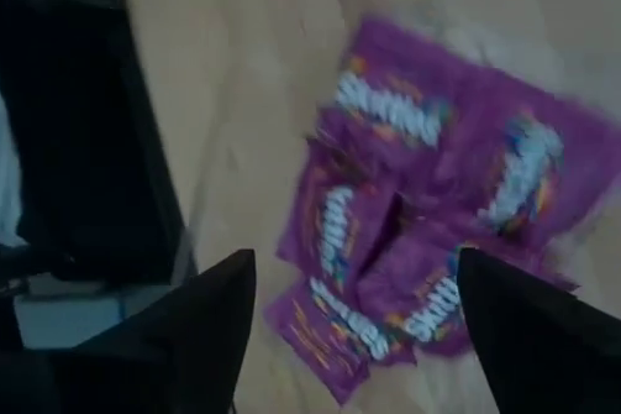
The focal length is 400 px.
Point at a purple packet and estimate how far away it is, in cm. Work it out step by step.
Pixel: (538, 156)
Endpoints: (498, 232), (564, 102)
Size in the image = √((564 - 498)² + (232 - 102)²) = 146 px
Actual size ≈ 6.2 cm
Depth = focal length × actual size / size in the image = 400 × 6.2 / 146 = 17.0 cm
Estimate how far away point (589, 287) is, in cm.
18.7
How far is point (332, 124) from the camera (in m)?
0.209
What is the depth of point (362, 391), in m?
0.248
